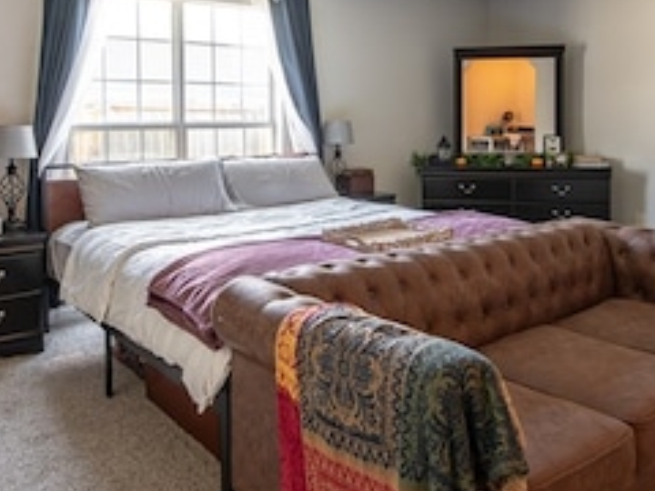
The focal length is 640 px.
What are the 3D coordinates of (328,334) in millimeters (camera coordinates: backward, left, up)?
(-1643, 1, -196)

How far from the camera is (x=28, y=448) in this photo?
2.74 meters

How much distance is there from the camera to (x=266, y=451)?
2.07m

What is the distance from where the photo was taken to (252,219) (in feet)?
12.7

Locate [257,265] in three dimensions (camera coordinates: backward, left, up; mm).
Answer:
(-2640, 289, -52)

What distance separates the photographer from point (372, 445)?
1.54 meters

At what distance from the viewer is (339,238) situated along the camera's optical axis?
10.8 ft

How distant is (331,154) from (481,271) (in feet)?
9.84

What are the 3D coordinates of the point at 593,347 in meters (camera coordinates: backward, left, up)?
(-2.49, -0.97, -0.34)

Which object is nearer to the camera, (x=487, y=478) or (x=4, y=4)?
(x=487, y=478)

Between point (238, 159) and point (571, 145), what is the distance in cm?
327

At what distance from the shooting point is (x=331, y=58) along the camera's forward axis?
5279 millimetres

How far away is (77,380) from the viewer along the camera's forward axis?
133 inches

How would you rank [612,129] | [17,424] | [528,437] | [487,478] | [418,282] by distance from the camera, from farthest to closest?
[612,129] > [17,424] > [418,282] > [528,437] > [487,478]

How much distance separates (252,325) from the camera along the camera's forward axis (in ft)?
6.33

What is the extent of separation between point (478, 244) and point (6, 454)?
2077mm

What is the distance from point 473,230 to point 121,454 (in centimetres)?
197

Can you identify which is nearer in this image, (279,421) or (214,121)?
(279,421)

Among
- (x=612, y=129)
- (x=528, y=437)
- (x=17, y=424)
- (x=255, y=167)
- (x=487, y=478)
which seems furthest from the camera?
(x=612, y=129)

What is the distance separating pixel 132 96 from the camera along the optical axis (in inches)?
173

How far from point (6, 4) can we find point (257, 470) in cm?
322

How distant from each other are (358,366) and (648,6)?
5.04 m
